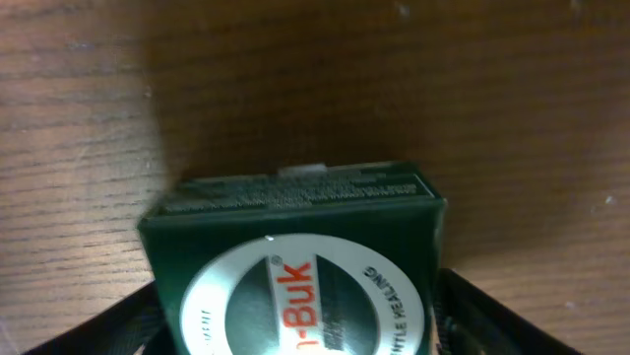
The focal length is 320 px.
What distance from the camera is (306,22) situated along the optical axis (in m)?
0.071

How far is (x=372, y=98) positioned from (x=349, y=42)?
0.014m

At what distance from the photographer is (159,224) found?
0.063 m

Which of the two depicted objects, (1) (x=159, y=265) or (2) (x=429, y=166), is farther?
(2) (x=429, y=166)

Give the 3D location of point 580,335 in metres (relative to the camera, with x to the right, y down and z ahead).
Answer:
(0.096, 0.057, 0.114)

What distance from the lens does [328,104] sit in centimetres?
7.8

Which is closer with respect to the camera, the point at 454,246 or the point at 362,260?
the point at 362,260

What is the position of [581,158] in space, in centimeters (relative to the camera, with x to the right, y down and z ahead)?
(7.3, -0.5, 8.6)

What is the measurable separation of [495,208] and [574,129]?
28 millimetres

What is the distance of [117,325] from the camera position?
0.226 ft

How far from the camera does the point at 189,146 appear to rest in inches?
3.20

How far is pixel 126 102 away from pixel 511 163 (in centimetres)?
10.0

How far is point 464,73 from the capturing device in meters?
0.076

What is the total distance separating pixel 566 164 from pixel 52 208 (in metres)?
0.142

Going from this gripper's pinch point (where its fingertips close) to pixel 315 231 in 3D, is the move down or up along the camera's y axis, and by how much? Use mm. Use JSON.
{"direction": "up", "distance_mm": 24}

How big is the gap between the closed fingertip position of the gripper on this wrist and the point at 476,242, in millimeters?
52

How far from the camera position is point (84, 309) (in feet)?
0.335

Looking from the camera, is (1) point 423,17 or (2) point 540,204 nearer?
(1) point 423,17

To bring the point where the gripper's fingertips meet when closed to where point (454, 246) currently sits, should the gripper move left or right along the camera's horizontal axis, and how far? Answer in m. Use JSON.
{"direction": "right", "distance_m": 0.043}

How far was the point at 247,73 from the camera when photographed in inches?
2.94

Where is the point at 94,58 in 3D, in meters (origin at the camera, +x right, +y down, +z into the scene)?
(-0.050, -0.027, 0.072)

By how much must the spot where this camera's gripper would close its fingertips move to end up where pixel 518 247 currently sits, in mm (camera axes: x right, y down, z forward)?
(63, -13, 2)

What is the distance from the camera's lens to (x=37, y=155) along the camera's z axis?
81 mm

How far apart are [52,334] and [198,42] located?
0.109 meters
